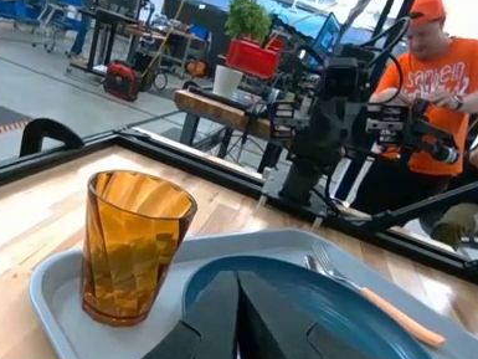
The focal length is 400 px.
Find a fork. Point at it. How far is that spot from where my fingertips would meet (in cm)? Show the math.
Where the fingertips would meet: pixel (239, 291), depth: about 11.0 cm
Fork: pixel (421, 333), depth: about 47.5 cm
Ahead = object depth - fingertip depth = 47.5 - 11.0 = 36.5 cm
Right of the fingertips: about 25.0 cm
Down from the fingertips: about 11.5 cm
Distance = sqrt(ahead^2 + right^2 + down^2) = sqrt(36.5^2 + 25.0^2 + 11.5^2) = 45.7 cm
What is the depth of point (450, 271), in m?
0.722
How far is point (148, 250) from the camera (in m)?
0.309
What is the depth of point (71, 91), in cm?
486.2
